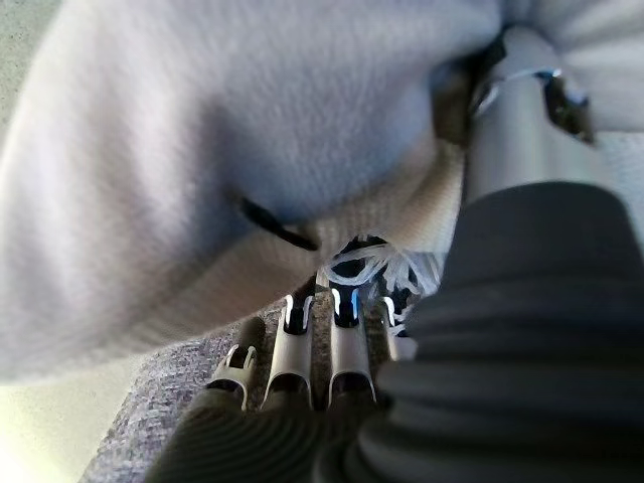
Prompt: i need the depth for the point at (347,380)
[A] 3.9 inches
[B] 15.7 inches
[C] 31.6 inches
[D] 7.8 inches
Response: [A]

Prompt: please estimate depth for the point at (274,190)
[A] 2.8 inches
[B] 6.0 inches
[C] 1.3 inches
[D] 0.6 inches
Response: [A]

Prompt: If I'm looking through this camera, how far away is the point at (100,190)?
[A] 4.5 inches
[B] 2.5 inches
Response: [B]

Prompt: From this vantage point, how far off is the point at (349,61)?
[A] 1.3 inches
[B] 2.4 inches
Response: [B]

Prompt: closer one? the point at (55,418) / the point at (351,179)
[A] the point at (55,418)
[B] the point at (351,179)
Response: [B]

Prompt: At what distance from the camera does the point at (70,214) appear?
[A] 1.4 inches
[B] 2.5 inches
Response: [B]

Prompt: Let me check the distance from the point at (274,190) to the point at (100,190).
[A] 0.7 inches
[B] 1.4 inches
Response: [B]

